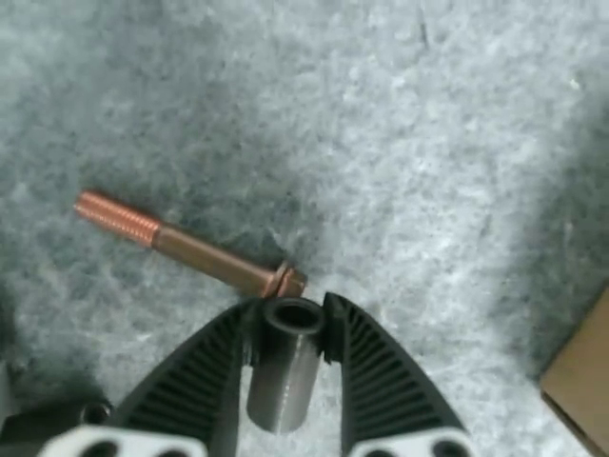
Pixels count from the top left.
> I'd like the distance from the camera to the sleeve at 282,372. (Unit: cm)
Its depth is about 11.2 centimeters.
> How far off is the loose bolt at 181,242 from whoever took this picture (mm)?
Its depth is about 130 millimeters.
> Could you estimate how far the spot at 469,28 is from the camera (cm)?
Approximately 12.2 centimeters.
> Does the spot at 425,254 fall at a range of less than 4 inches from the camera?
No
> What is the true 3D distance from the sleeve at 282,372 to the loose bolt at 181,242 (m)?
That's roughly 0.050 meters.
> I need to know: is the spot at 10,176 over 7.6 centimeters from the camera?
Yes
